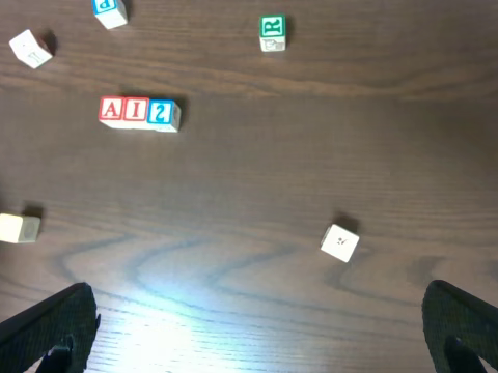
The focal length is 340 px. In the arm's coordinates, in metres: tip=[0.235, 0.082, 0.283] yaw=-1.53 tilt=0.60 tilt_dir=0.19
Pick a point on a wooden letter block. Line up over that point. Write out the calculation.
Wooden letter block: pixel (16, 231)
Spot straight below the gripper: (281, 259)
Gap right in the image ≈ -0.305 m
Gap up in the image ≈ 0.028 m
Image right, in the arm's axes = (cos(yaw), sin(yaw)) = (cos(-1.53), sin(-1.53)) = (0.041, -0.999)
Image up, in the arm's axes = (-sin(yaw), cos(yaw)) = (0.999, 0.041)
Move = gap right × image right + gap up × image up = -0.305 × (0.041, -0.999) + 0.028 × (0.999, 0.041) = (0.015, 0.306) m
Goal = tip + move = (0.235, 0.082) + (0.015, 0.306) = (0.250, 0.388) m
Length of the move = √(0.015² + 0.306²) = 0.306 m
Already lined up (within 0.02 m)? 0.306 ≥ 0.02, so no
